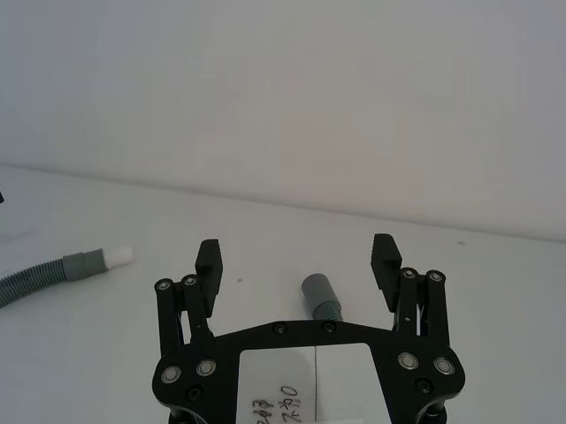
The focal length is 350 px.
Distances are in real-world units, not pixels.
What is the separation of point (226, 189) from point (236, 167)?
0.039m

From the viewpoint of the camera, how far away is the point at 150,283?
349 millimetres

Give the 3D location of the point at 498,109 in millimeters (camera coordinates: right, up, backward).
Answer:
(228, 110, -367)

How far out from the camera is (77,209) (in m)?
0.446

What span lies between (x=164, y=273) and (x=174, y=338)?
0.252m

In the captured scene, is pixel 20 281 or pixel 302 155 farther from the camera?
pixel 302 155

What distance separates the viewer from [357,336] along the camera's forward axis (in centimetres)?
11.6

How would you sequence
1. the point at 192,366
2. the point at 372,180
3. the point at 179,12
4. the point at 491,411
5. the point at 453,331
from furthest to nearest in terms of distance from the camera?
the point at 372,180
the point at 179,12
the point at 453,331
the point at 491,411
the point at 192,366

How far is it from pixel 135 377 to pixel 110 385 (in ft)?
0.060

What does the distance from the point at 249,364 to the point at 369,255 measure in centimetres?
30.9

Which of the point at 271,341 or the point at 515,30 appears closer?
the point at 271,341

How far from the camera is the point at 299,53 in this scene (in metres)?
0.372

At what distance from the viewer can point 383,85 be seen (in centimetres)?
37.4

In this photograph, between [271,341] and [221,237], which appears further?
[221,237]

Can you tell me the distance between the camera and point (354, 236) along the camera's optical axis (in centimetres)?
42.7

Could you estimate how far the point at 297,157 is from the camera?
439 millimetres

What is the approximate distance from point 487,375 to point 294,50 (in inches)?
14.01

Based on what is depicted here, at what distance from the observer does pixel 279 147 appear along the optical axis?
0.435 metres

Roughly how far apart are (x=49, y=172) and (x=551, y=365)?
65.4 centimetres

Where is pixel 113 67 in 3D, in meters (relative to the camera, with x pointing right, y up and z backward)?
(-0.209, 0.177, -0.422)

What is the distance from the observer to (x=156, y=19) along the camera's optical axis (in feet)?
1.254

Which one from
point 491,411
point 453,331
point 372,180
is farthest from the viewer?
point 372,180

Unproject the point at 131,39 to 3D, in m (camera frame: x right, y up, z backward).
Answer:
(-0.178, 0.201, -0.399)
